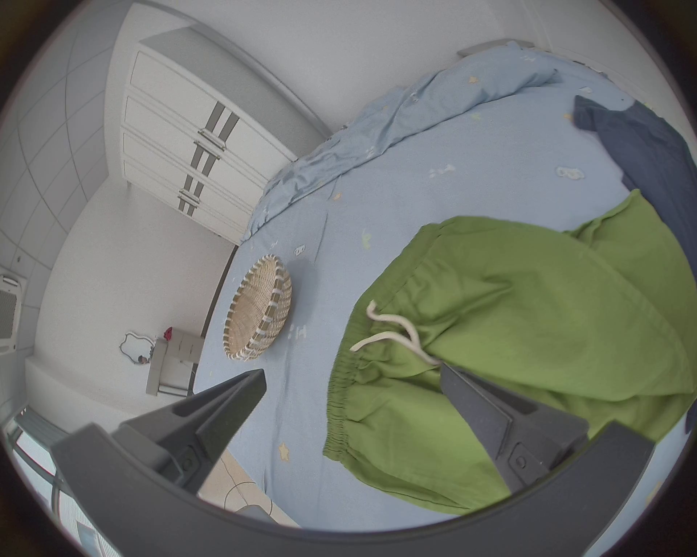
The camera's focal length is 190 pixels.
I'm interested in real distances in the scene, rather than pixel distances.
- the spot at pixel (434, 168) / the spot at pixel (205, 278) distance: 3472 mm
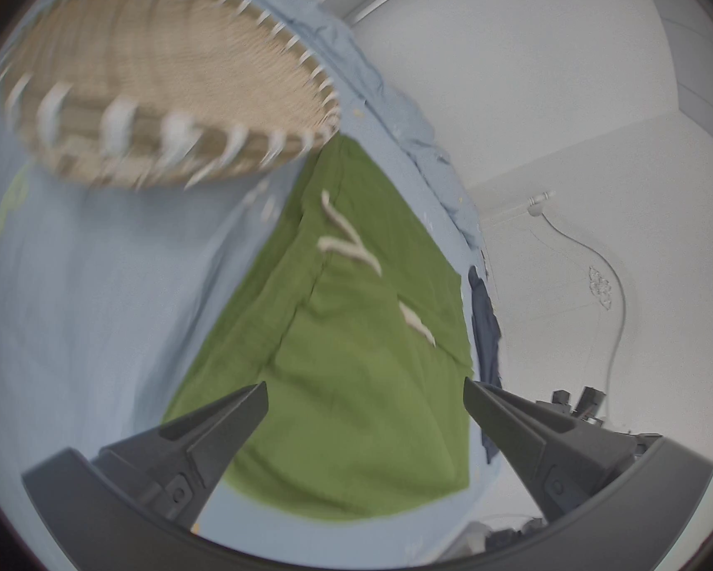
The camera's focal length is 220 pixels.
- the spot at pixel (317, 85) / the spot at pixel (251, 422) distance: 291 mm
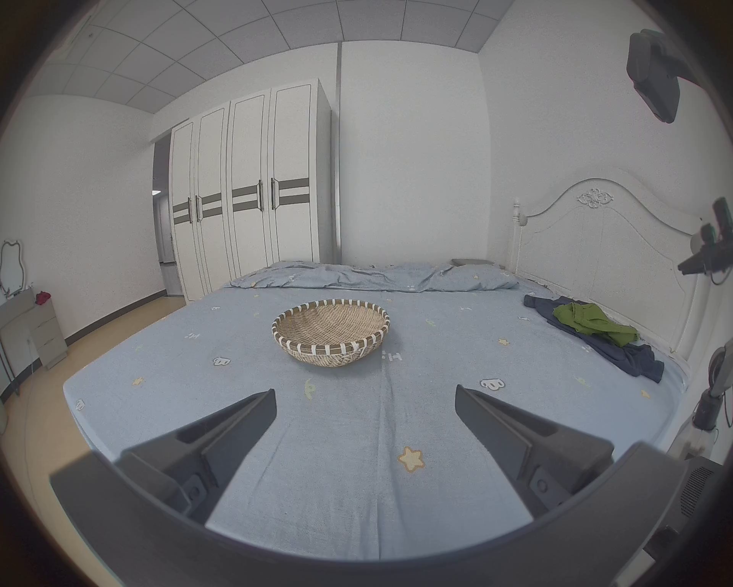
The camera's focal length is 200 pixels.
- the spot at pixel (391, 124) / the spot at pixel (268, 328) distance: 2079 mm
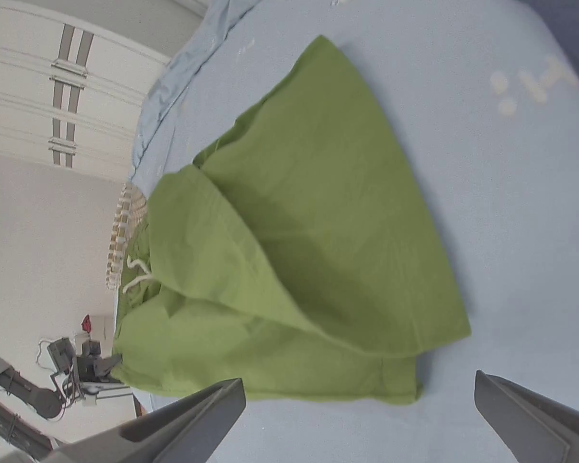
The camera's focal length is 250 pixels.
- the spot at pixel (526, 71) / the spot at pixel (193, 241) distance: 275 mm
